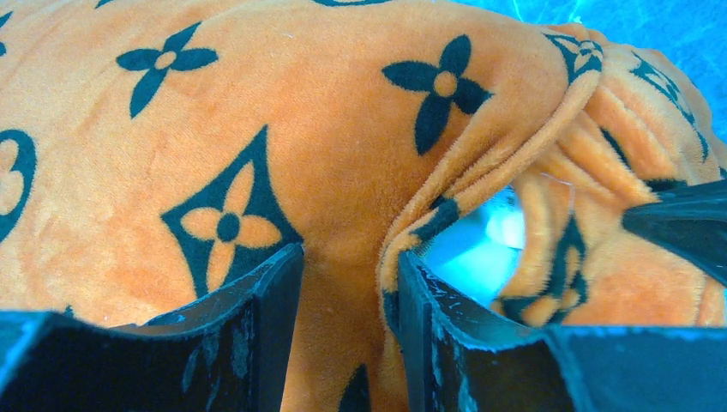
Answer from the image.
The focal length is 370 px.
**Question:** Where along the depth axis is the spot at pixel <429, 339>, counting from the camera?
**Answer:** around 80 millimetres

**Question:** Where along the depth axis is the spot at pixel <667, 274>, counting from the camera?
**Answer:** around 149 millimetres

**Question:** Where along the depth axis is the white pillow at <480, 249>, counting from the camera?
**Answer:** around 148 millimetres

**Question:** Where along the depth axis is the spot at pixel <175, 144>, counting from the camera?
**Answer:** around 156 millimetres

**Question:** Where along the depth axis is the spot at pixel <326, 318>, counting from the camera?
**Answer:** around 140 millimetres

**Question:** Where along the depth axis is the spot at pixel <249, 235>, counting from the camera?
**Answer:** around 144 millimetres

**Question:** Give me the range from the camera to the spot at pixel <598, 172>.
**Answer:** around 157 millimetres

